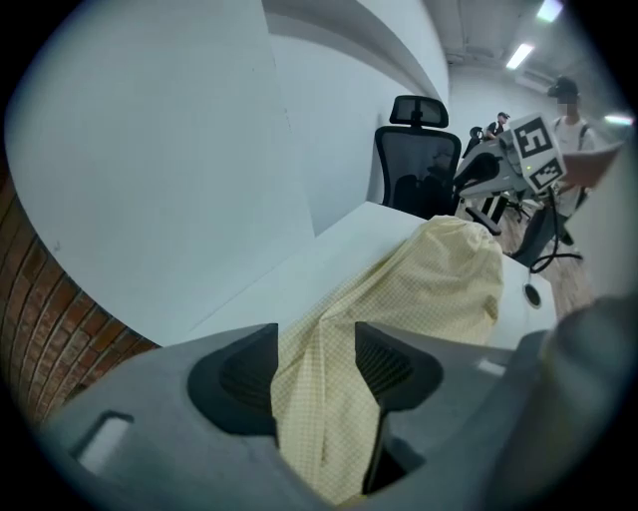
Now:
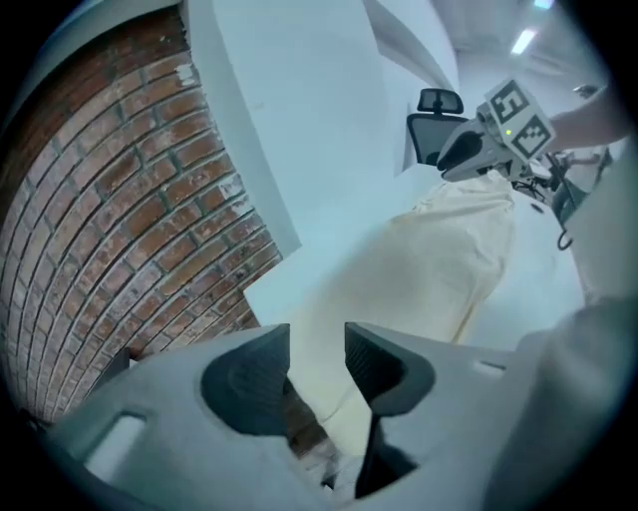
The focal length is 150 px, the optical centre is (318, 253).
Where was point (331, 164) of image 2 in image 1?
[181, 259]
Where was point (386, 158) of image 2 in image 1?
[288, 214]
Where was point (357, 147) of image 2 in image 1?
[219, 224]
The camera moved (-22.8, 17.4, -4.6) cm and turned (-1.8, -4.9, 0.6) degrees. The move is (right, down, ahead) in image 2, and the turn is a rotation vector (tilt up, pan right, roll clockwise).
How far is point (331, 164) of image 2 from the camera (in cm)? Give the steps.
In image 1: (181, 259)
Lens distortion: too large to triangulate
Depth ≈ 25.9 cm
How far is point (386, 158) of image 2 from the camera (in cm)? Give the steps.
In image 1: (288, 214)
Lens distortion: too large to triangulate
Depth ≈ 36.0 cm
